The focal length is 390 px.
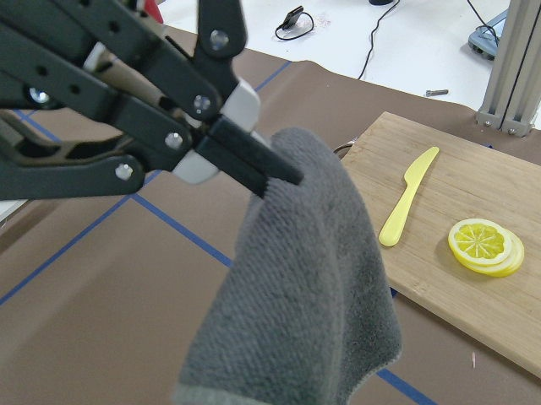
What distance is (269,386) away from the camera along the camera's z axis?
13.0 cm

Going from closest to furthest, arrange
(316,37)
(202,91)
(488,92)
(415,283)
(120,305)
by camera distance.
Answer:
1. (202,91)
2. (415,283)
3. (120,305)
4. (488,92)
5. (316,37)

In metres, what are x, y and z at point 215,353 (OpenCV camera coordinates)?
(-0.018, 0.050, 0.128)

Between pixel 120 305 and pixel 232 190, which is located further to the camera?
pixel 232 190

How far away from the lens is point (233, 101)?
139 mm

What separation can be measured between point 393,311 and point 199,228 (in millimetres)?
362

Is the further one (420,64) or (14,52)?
(420,64)

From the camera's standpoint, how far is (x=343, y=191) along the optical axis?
17.2cm

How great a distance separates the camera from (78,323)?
474 mm

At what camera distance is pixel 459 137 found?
0.548m

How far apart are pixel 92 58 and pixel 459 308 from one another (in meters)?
0.390

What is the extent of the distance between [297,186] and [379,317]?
99 millimetres

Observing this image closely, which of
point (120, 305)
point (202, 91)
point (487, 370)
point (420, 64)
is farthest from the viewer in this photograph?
point (420, 64)

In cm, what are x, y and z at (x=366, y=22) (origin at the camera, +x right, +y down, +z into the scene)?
(24.7, -46.6, 101.6)

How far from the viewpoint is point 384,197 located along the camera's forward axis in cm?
48.9

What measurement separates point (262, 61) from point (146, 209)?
0.399m

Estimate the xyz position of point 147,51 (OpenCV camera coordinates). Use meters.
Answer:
(-0.038, -0.045, 0.119)

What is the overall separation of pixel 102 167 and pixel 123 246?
439 mm

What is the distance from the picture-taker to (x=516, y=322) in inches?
14.46

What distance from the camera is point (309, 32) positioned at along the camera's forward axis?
1037mm

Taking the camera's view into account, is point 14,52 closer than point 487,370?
Yes

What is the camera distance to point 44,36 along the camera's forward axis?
0.362ft

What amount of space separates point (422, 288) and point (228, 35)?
14.04 inches
